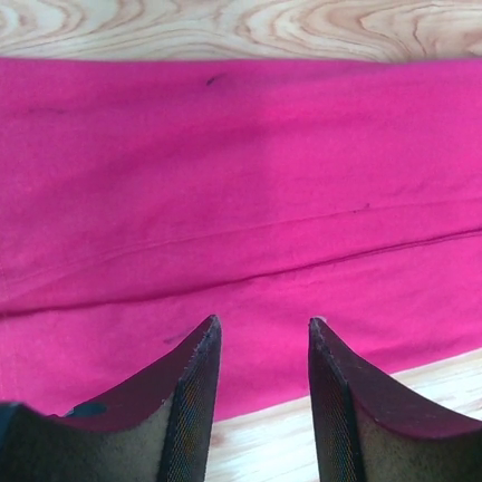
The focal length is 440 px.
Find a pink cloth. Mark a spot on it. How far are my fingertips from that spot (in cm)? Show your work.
Where the fingertips would meet: pixel (263, 331), depth ≈ 14.9 cm
Pink cloth: pixel (94, 206), depth ≈ 23.1 cm
Forward = object depth - fingertip depth = 23.1 - 14.9 = 8.2 cm
Right of the fingertips ≈ -9.0 cm
Down from the fingertips ≈ -5.4 cm
Straight-line distance = √(forward² + right² + down²) = √(8.2² + (-9.0)² + (-5.4)²) = 13.3 cm
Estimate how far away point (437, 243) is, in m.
0.319
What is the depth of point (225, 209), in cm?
25.7
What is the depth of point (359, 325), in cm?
31.5
